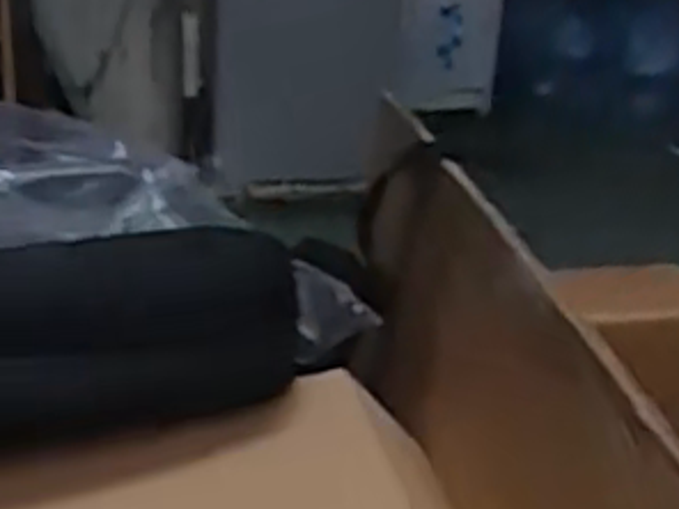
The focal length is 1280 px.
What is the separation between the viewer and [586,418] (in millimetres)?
919

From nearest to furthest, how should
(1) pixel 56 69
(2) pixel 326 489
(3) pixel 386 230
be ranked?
(2) pixel 326 489 → (3) pixel 386 230 → (1) pixel 56 69

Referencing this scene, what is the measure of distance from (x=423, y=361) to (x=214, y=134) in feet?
6.13

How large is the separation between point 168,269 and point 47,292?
0.241 ft

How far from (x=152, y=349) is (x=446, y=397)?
12.26 inches

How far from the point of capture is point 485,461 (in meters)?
0.98

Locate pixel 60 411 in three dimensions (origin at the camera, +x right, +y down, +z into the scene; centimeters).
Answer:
(-15.1, 8.5, 68.7)

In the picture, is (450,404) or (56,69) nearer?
(450,404)

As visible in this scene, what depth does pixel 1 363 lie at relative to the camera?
2.148 ft

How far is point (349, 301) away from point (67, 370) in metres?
0.28

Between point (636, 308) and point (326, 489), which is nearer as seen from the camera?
point (326, 489)

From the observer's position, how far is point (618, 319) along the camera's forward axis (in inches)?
42.52

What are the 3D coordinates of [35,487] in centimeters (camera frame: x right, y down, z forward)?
(-16.4, 12.6, 68.2)

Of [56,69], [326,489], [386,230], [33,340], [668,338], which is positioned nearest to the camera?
[33,340]

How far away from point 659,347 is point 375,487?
0.42m

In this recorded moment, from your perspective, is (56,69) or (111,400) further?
(56,69)

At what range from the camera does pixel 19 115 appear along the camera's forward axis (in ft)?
2.45

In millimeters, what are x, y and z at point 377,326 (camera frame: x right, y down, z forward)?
(26, 49, 881)

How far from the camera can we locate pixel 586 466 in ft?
3.15

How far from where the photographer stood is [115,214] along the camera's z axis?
32.93 inches

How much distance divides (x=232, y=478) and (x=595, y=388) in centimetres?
29.2

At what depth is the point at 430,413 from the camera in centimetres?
95.2

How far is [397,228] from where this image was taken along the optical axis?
85.6 cm
